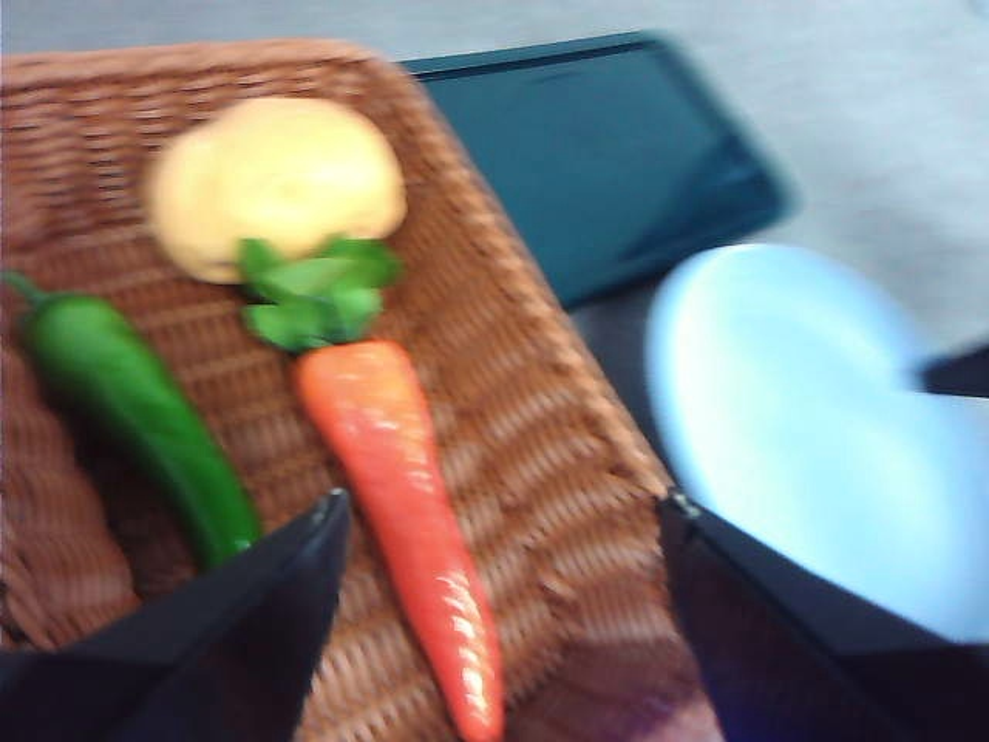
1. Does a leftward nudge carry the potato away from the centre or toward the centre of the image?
away from the centre
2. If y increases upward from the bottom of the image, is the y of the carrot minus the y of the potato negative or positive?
negative
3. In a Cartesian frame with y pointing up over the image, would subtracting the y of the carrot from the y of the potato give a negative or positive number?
positive
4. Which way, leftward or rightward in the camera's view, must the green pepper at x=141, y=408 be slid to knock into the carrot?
rightward
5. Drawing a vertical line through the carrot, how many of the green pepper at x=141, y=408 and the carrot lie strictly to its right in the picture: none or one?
none
